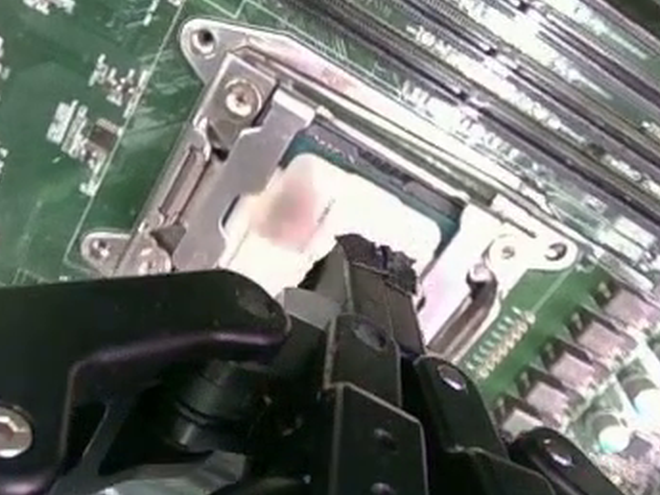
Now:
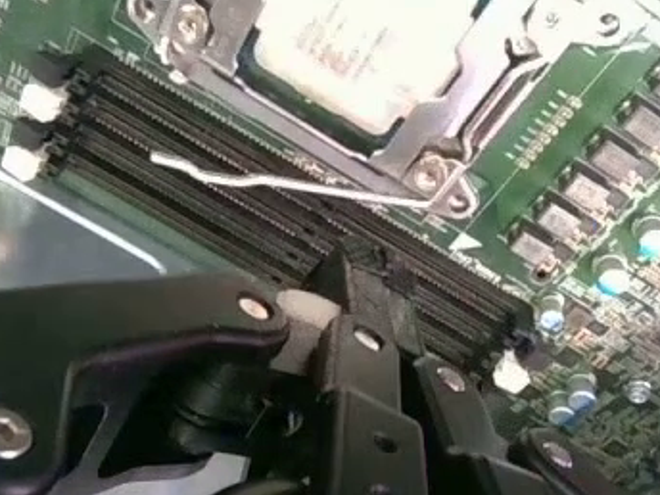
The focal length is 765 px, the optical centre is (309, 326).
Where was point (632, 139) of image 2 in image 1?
[585, 348]
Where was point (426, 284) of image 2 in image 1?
hidden
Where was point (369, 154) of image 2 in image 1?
hidden
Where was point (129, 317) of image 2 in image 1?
on the gripper
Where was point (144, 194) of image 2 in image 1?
hidden
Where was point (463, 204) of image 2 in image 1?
hidden
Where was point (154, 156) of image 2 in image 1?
hidden
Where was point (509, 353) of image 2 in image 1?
out of view
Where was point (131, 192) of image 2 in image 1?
hidden
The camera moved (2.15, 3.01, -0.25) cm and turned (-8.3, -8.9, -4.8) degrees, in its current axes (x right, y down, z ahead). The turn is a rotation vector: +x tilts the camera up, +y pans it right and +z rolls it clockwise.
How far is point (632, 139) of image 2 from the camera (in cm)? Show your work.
Match in image 1: (585, 348)
Lens distortion: small
With the camera's turn undone = (585, 348) rotated by (8.3, 8.9, 4.8) degrees = (732, 264)
Disparity in y = 264 - 139 = 125 px
Pixels from centre = 264 - 326 = -62 px
Depth = (focal length * move down - pixels from centre * move ahead) / disparity = (765 * 3.01 - (-62) * (-0.25)) / 125 = (2302.65 - 15.5) / 125 = 2287.15 / 125 = 18.3 cm
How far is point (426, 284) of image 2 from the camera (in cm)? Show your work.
Match in image 1: hidden, so can't triangulate
Depth by eye ≈ 22.1 cm
